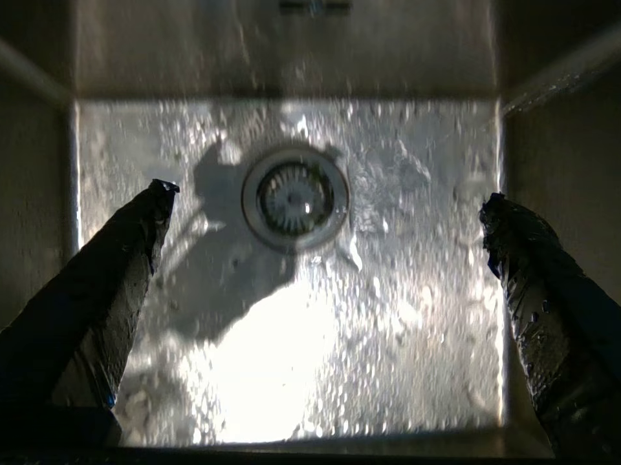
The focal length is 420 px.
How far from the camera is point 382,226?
0.467 m

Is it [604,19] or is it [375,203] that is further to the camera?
[375,203]

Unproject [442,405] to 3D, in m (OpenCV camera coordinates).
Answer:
(0.145, 0.193, 0.472)

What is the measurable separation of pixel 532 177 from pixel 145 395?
0.465 metres

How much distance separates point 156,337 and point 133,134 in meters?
0.224

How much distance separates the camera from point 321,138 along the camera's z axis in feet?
1.518

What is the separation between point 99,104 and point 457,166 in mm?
393

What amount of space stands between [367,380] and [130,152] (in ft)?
1.187

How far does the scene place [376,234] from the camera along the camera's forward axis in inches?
18.37

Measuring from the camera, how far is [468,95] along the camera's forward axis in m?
0.459

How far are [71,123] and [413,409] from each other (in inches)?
19.11

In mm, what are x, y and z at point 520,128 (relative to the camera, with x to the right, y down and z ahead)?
(213, -106, 444)

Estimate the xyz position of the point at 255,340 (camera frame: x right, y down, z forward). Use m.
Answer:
(-0.062, 0.119, 0.460)

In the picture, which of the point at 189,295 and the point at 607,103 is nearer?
the point at 607,103

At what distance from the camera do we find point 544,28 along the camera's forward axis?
326 millimetres

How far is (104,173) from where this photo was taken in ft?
1.465

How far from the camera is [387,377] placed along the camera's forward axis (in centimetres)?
46.8

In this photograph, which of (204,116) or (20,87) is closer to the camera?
(20,87)

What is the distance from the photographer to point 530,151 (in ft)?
1.416

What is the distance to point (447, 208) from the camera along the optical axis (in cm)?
47.1
